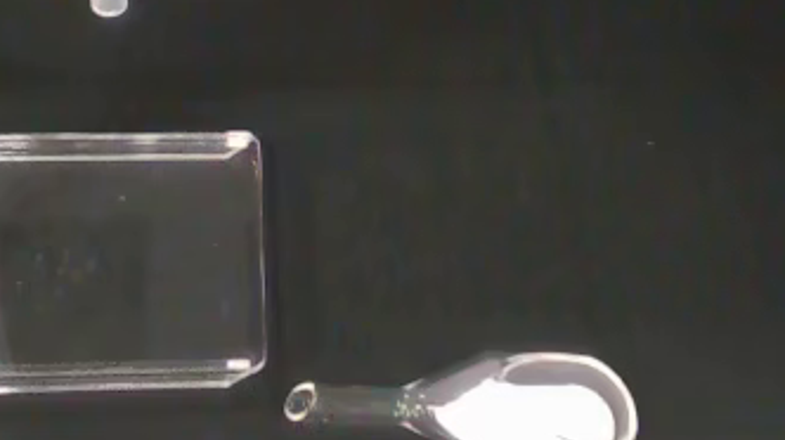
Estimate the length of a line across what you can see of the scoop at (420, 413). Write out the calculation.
True span: about 10.8 cm
Edge pixels: (284, 413), (634, 413)
Apparent span = 634 - 284 = 350 px
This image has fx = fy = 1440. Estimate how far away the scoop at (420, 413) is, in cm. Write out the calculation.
Depth = focal length * true span / apparent span = 1440 * 10.8 / 350 = 44.4 cm
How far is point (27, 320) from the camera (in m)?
0.465
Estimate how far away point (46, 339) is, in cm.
46.1
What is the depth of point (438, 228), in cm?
49.8
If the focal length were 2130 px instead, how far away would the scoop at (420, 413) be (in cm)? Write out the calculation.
Depth = focal length * true span / apparent span = 2130 * 10.8 / 350 = 65.7 cm
